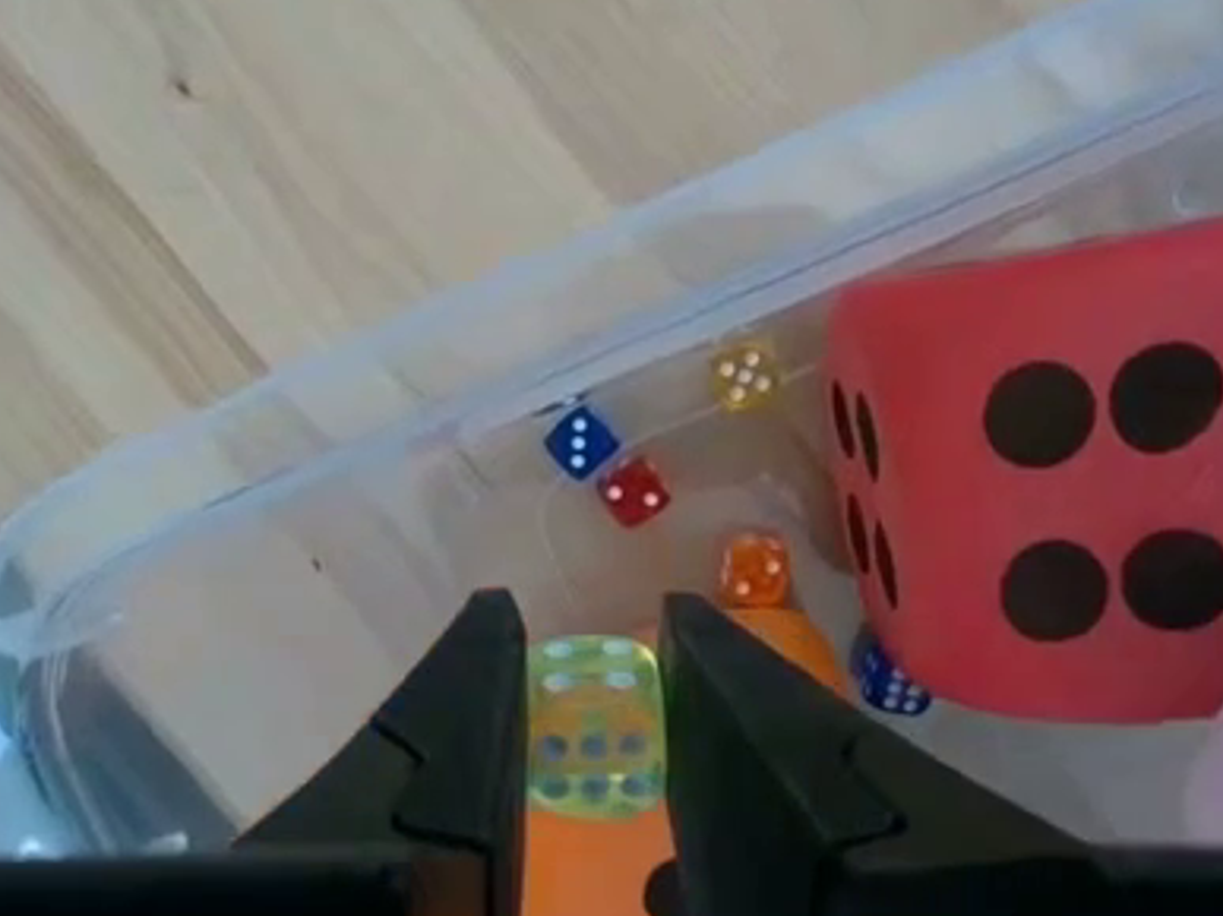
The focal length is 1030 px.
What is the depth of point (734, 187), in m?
0.244
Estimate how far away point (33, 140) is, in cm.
26.7
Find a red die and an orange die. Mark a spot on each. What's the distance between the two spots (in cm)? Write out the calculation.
Red die: at (1132, 405), depth ≈ 15.9 cm
Orange die: at (753, 579), depth ≈ 25.4 cm
Offset across the image ≈ 5.2 cm
Depth offset = 25.4 − 15.9 = 9.5 cm
Distance = √(offset across the image² + depth offset²) = √(5.2² + 9.5²) = 10.8 cm
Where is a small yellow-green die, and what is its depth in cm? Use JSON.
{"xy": [573, 781], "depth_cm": 9.9}
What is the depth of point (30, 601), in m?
0.285
